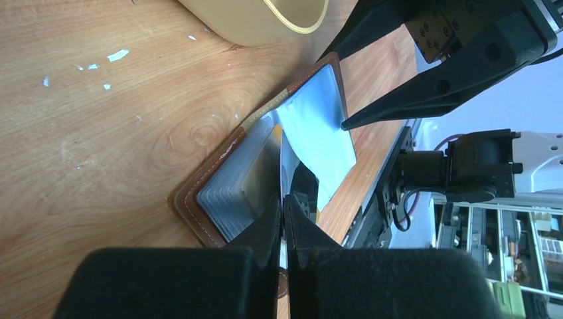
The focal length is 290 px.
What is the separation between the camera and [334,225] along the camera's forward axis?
271mm

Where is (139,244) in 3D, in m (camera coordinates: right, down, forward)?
(-0.060, 0.033, 0.116)

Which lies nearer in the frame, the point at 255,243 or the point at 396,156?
the point at 255,243

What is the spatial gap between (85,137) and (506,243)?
16.118ft

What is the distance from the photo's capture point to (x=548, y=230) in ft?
12.885

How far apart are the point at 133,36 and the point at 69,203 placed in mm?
67

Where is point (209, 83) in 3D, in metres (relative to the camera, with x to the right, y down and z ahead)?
(-0.039, -0.040, 0.145)

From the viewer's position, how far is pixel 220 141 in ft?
0.497

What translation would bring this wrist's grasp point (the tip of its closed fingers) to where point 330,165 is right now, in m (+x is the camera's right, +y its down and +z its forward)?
(0.035, -0.016, 0.077)

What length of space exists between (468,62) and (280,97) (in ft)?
0.337

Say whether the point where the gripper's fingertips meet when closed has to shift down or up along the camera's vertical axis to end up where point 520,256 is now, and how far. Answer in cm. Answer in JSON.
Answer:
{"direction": "down", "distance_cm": 116.9}

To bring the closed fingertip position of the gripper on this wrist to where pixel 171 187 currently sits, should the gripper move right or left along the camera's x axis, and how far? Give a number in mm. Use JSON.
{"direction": "left", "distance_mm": 51}

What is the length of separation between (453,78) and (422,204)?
568mm

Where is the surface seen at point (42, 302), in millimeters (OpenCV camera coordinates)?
(-78, 44, 91)

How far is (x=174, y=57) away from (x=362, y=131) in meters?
0.243

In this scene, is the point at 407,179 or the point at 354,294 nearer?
the point at 354,294

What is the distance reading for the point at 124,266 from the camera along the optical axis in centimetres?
3.3

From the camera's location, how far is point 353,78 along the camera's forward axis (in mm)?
304

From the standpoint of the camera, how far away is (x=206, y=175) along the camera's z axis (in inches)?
5.44

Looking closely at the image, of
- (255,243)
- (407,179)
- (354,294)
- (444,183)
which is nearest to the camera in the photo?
(354,294)

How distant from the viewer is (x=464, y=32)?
0.163 meters

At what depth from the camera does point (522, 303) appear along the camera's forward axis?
3117mm

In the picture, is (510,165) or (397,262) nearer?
(397,262)

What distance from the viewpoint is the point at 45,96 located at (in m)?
0.090

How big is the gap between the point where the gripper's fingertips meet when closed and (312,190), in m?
0.050

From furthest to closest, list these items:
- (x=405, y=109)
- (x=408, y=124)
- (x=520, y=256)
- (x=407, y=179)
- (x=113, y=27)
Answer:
(x=520, y=256) → (x=408, y=124) → (x=407, y=179) → (x=405, y=109) → (x=113, y=27)

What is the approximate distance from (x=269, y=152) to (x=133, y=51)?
7.6 cm
